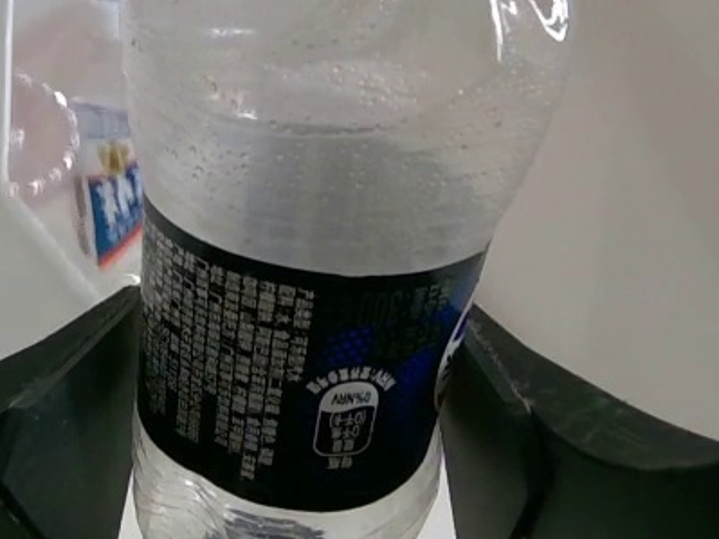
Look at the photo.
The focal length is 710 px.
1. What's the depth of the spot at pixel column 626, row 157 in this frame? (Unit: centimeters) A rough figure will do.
70 cm.
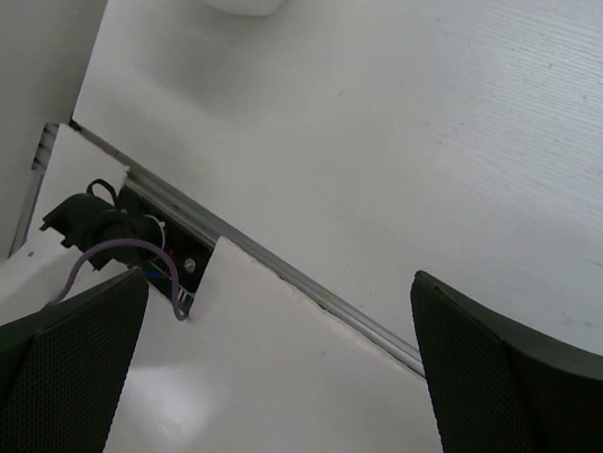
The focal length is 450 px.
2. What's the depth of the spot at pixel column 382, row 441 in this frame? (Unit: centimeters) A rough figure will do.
47 cm.
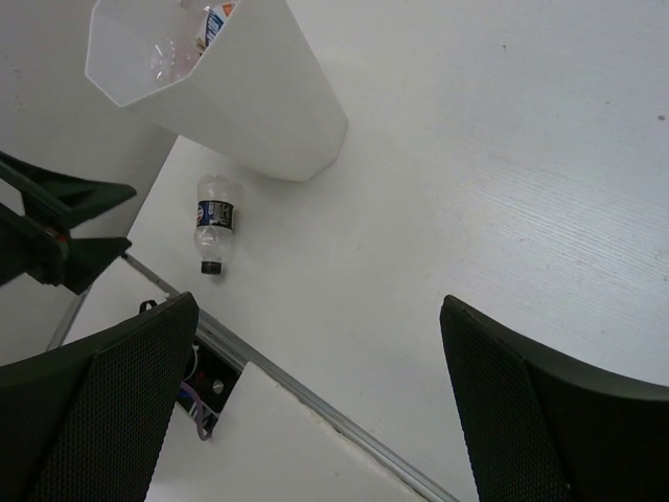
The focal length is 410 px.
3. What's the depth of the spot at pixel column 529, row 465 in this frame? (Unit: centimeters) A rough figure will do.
8 cm.
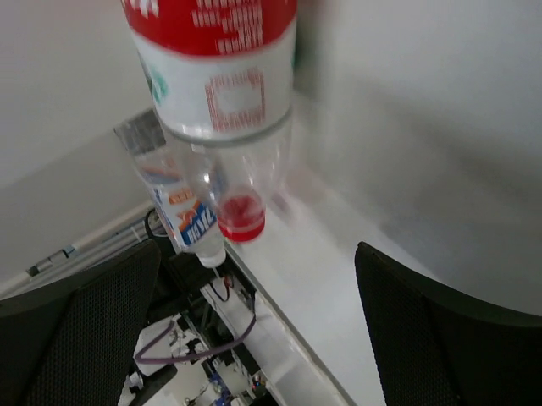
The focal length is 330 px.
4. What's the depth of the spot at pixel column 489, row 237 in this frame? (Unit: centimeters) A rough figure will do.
11 cm.
